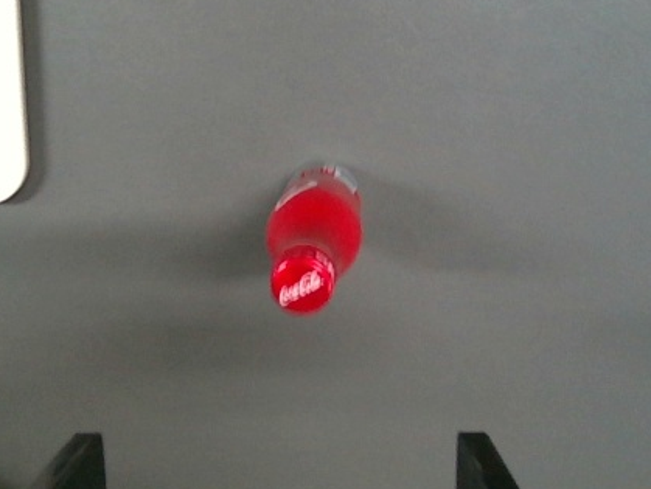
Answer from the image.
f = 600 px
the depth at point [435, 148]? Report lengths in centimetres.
That's 40.5 centimetres.
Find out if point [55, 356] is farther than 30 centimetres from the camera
yes
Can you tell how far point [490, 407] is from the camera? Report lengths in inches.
The depth is 18.0 inches.
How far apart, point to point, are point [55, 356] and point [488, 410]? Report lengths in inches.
It comes to 13.2 inches.
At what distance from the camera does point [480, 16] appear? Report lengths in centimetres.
Somewhere near 38.2 centimetres.
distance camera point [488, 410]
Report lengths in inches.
It's about 18.0 inches away.
